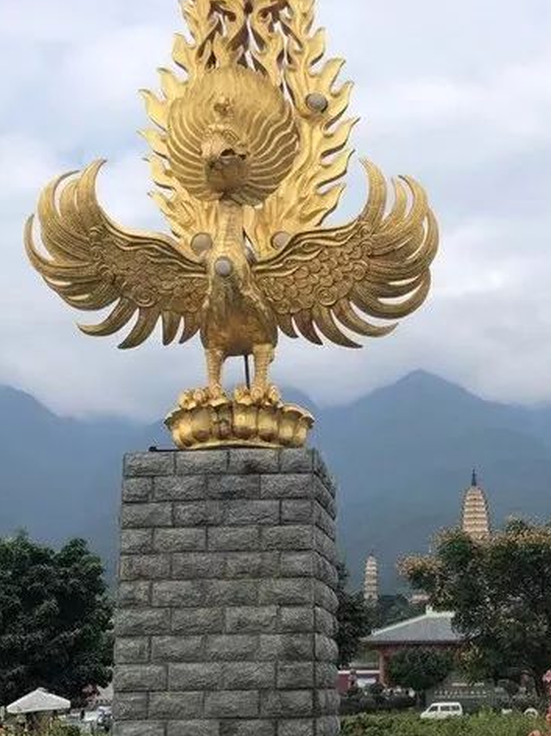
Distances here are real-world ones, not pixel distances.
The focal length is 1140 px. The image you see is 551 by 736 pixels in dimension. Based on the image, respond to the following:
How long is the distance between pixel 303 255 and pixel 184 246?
0.99m

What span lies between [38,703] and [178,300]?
14.8m

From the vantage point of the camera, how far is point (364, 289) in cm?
941

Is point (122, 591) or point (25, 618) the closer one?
point (122, 591)

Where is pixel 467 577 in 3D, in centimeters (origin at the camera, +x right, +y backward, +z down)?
(516, -2997, 562)

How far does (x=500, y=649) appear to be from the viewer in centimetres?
2936

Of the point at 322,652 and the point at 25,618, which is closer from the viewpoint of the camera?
the point at 322,652

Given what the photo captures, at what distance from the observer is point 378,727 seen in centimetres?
1014

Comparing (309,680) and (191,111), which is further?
(191,111)

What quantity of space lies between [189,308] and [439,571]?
22896mm

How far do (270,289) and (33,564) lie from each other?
69.1 feet

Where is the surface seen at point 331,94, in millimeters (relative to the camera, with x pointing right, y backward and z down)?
(490, -9896, -2319)

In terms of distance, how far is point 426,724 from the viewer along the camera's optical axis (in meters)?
9.89

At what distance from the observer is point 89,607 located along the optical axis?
28.6 metres

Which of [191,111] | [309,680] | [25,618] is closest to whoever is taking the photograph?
[309,680]

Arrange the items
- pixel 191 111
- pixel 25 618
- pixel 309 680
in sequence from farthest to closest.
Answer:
pixel 25 618 > pixel 191 111 > pixel 309 680

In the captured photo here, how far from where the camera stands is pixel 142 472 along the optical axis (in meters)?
9.03

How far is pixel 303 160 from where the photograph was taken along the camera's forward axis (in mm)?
9743

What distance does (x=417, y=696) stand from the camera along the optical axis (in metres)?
39.5

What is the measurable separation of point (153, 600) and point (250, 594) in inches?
29.8

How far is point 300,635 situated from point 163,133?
4393 millimetres

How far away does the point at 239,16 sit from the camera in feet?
32.8

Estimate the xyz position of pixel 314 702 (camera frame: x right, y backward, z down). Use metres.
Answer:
(0.29, -8.32, 2.49)
